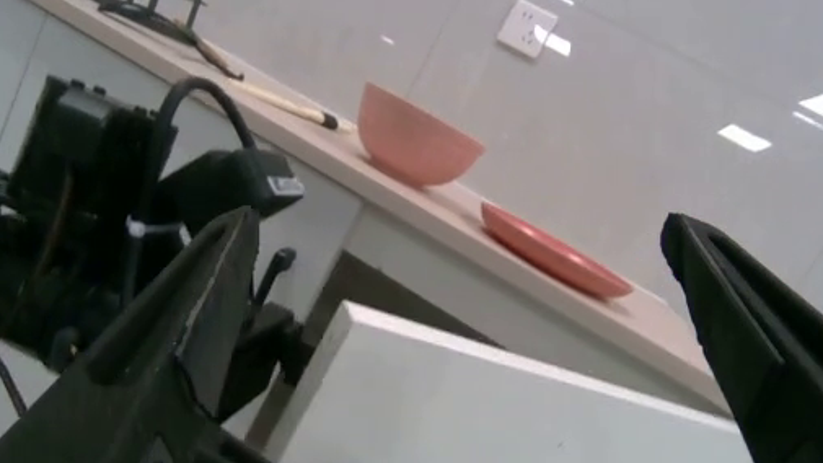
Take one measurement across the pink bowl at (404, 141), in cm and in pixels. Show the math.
Actual span ~ 12.2 cm
Opposite edges: (359, 116), (461, 174)
Apparent span = sqrt((461 - 359)**2 + (174 - 116)**2) = 117 px
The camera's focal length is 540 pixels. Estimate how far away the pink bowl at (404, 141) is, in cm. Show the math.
Depth = focal length * actual span / apparent span = 540 * 12.2 / 117 = 56.3 cm
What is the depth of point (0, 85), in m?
0.553
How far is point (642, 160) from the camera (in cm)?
96.2
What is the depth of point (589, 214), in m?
0.988
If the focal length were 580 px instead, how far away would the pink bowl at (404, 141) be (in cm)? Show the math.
Depth = focal length * actual span / apparent span = 580 * 12.2 / 117 = 60.5 cm
